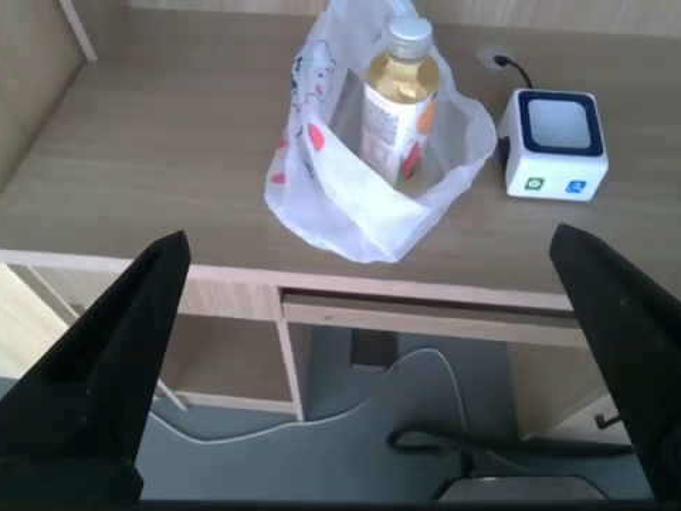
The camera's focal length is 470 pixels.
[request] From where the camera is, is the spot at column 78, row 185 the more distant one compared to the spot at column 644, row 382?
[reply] yes
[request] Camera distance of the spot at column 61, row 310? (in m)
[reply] Somewhere near 0.66 metres.
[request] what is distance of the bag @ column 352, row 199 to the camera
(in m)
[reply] It's about 0.41 metres away.
